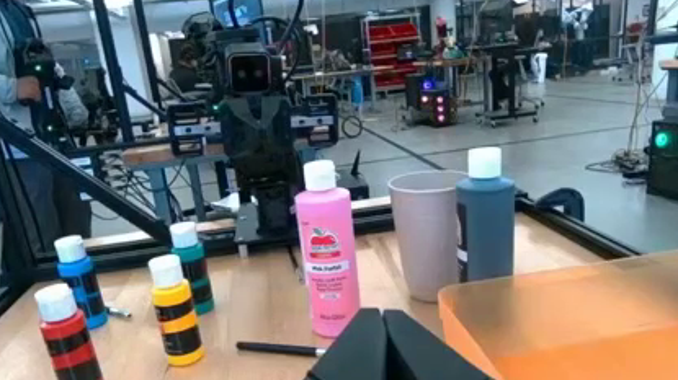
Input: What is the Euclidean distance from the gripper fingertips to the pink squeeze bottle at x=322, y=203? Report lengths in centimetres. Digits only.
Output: 35.4
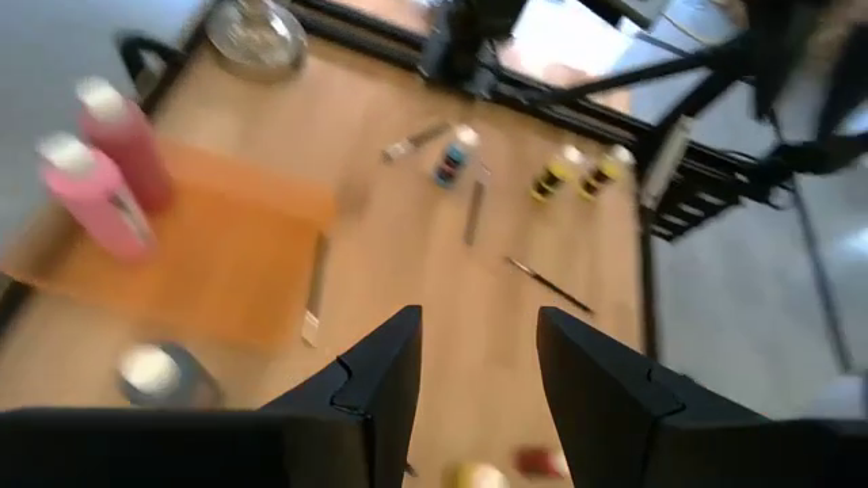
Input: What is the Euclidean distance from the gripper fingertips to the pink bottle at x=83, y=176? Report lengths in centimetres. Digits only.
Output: 39.5
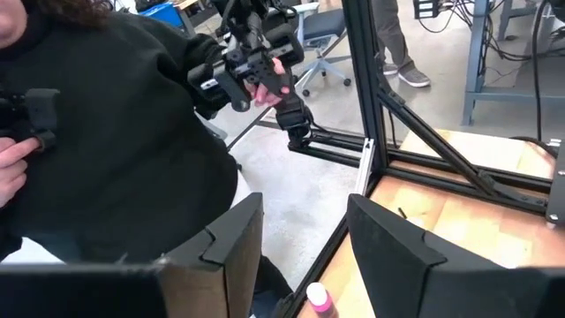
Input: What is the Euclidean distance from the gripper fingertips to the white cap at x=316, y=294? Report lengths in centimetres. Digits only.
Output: 37.2
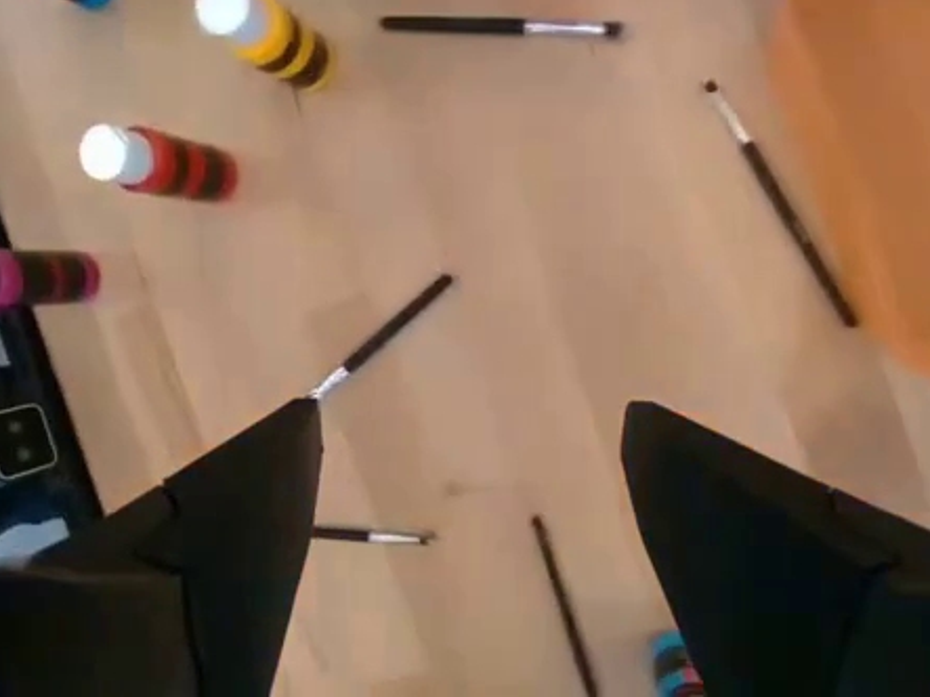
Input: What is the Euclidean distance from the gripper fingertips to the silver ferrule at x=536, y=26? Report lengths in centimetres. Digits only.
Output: 30.7
